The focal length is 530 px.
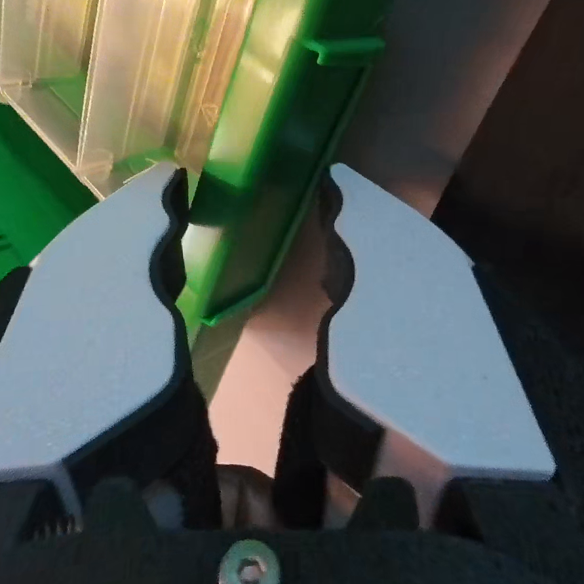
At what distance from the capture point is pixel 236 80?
102mm

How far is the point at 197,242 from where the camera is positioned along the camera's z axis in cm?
12.6

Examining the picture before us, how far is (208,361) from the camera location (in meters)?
0.162

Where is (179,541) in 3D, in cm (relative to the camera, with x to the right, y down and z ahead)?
(-1.1, 2.4, 5.6)

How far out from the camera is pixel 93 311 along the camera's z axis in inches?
3.28

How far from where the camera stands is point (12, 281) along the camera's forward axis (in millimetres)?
87

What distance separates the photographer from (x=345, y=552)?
0.056 meters

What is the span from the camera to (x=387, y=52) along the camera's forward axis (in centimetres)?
13.1

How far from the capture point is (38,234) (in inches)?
8.44

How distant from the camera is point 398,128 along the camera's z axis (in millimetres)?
138
